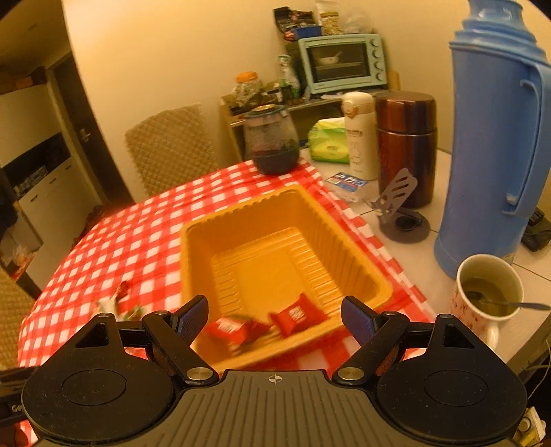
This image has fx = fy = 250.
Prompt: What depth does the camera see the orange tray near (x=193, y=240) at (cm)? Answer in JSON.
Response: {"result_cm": 40.6}

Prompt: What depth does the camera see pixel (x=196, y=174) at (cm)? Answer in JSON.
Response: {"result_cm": 125.8}

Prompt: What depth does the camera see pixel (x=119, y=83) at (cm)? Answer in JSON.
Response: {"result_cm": 106.2}

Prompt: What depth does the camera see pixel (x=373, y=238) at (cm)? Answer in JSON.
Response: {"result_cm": 37.8}

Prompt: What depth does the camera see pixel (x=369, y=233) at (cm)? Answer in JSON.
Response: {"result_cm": 38.7}

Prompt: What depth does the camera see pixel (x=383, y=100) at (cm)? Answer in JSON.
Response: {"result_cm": 34.5}

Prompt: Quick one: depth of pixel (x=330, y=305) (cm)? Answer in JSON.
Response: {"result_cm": 30.9}

